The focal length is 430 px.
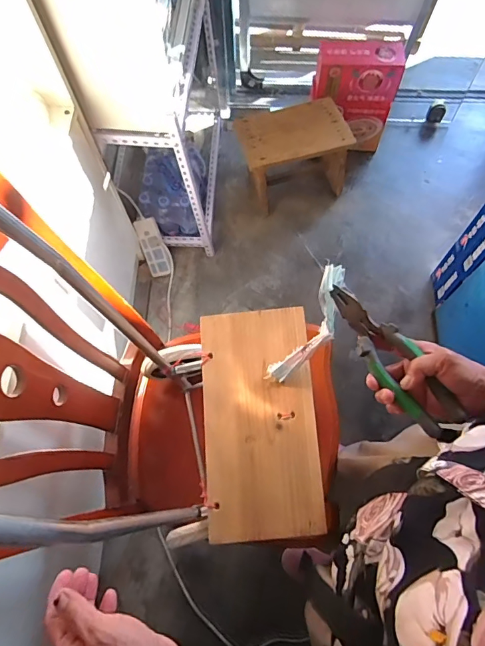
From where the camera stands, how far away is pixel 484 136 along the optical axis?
1.669 m

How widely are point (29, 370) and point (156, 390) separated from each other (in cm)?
46.7

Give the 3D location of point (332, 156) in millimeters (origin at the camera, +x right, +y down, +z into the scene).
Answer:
(296, -549, 1420)

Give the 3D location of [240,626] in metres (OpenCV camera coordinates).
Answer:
(-0.004, 0.798, 1.138)

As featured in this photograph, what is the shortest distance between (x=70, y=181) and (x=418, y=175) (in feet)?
4.006

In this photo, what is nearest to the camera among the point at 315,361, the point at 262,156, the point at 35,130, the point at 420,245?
the point at 315,361

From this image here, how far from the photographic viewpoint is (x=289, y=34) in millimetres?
2034

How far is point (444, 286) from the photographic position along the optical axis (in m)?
1.342

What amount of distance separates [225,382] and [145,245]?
0.867 m

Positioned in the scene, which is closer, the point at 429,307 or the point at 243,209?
the point at 429,307

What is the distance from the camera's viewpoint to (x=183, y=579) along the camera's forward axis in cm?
117.1

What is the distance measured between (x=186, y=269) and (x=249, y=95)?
2.483 feet

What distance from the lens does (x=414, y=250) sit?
1502 mm

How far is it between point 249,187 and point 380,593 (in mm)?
1606

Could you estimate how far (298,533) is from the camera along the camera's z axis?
0.616 meters

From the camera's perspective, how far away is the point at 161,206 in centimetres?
136.9

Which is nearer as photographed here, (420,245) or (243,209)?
(420,245)

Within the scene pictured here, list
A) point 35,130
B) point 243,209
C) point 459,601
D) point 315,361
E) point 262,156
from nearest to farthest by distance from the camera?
point 459,601 < point 315,361 < point 35,130 < point 262,156 < point 243,209

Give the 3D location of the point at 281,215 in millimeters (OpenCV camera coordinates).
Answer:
(138, -381, 1534)

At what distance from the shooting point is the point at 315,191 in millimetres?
1586

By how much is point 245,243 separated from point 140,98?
2.050 feet

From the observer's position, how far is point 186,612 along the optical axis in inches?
44.53
